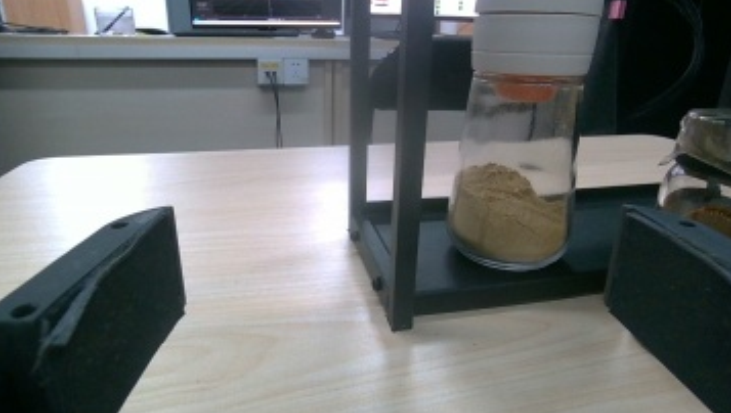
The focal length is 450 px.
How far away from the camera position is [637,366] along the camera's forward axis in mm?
213

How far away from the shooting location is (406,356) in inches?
8.25

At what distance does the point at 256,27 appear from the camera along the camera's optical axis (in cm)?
175.6

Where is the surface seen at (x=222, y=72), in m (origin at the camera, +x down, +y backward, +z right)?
(-0.450, -1.467, -0.481)

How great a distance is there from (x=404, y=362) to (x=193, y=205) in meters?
0.261

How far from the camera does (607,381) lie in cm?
20.3

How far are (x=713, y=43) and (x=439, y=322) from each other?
1.603 m

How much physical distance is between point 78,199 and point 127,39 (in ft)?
3.894

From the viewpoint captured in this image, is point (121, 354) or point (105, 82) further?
point (105, 82)

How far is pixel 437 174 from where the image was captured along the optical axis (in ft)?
1.724

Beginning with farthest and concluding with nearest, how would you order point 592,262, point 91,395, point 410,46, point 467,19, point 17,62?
point 467,19 > point 17,62 > point 592,262 > point 410,46 > point 91,395

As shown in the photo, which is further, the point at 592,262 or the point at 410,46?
the point at 592,262

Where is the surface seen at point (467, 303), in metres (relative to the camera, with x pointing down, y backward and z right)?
(0.053, -0.248, 0.056)

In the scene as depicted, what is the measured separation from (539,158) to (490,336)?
101mm

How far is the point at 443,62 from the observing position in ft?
3.360

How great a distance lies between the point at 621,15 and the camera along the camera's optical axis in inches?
54.14

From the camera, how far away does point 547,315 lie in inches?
9.80

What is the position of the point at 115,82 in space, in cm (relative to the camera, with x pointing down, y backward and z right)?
(-39.8, -138.9, -80.3)

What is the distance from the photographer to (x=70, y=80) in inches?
53.17

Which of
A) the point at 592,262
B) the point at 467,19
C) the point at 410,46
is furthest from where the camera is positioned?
the point at 467,19

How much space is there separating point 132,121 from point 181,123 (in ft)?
0.508

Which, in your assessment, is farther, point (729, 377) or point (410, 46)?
point (410, 46)

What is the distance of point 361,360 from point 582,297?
5.73 inches
